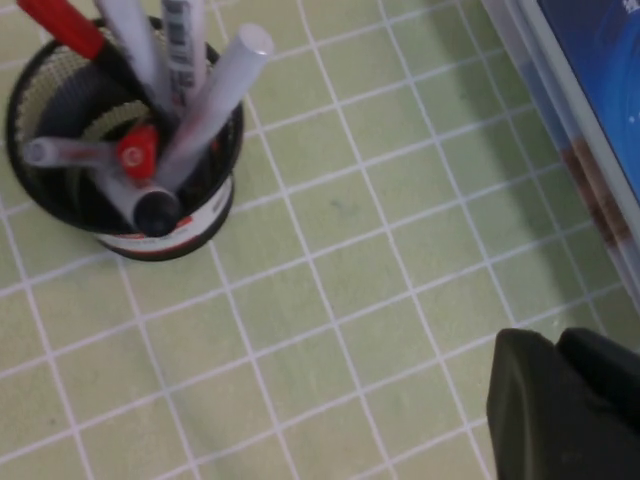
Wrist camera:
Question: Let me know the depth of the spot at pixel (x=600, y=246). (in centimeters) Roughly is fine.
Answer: 35

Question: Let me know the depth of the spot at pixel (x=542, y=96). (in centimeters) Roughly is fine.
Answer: 36

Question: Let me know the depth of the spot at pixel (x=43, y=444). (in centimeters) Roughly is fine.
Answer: 30

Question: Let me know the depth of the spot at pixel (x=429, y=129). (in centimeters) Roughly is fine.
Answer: 36

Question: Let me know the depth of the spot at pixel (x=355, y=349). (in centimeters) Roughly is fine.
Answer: 33

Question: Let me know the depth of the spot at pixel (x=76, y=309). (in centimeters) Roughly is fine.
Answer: 32

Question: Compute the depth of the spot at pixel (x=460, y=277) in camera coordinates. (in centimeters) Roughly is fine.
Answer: 34

